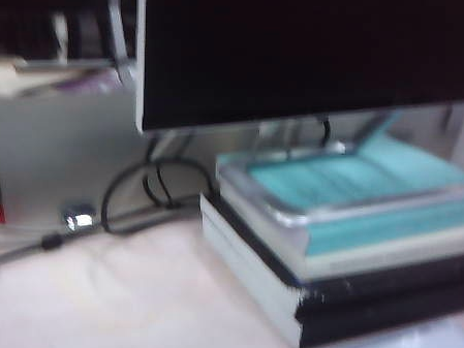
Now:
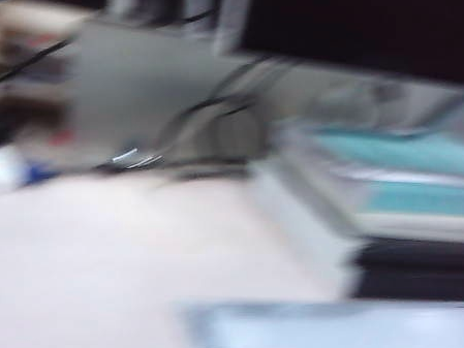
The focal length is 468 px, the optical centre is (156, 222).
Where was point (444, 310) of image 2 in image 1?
[409, 341]
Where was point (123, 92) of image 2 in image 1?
[54, 159]
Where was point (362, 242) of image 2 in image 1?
[312, 289]
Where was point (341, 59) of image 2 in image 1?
[258, 110]
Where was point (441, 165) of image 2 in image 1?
[386, 184]
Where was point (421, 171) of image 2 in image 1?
[363, 202]
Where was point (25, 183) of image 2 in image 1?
out of view
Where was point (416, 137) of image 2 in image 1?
[360, 149]
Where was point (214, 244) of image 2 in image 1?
[168, 311]
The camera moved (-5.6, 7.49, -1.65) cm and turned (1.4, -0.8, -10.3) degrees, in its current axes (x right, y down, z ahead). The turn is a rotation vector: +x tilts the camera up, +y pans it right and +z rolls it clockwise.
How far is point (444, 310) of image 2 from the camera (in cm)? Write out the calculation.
Same point in image 1: (409, 341)
Lens distortion: small
Without the rotation = (409, 341) rotated by (-1.4, 0.8, 10.3) degrees = (393, 399)
Parallax in y = 399 - 310 = 89 px
Pixels from centre = 399 - 222 = 177 px
Depth = (focal length * move down - pixels from centre * move ahead) / parallax = (468 * 7.49 - 177 * (-1.65)) / 89 = (3505.32 - (-292.05)) / 89 = 3797.37 / 89 = 42.7 cm
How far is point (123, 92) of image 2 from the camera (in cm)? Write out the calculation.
Same point in image 1: (54, 159)
Lens distortion: small
Without the rotation = (54, 159) rotated by (-1.4, 0.8, 10.3) degrees = (73, 154)
Parallax in y = 154 - 92 = 62 px
Pixels from centre = 154 - 222 = -68 px
Depth = (focal length * move down - pixels from centre * move ahead) / parallax = (468 * 7.49 - (-68) * (-1.65)) / 62 = (3505.32 - 112.2) / 62 = 3393.12 / 62 = 54.7 cm
